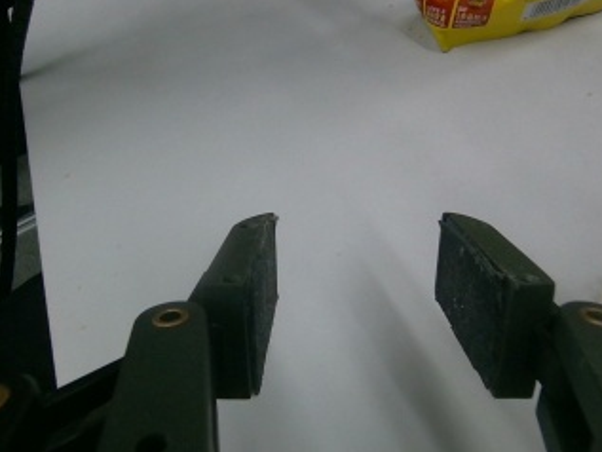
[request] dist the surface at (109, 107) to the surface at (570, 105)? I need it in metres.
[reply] 0.253 m
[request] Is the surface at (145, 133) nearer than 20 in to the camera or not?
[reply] yes
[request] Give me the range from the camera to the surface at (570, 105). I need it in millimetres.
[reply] 175 mm
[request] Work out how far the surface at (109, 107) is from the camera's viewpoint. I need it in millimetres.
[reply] 260 mm
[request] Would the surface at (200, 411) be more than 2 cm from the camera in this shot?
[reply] yes
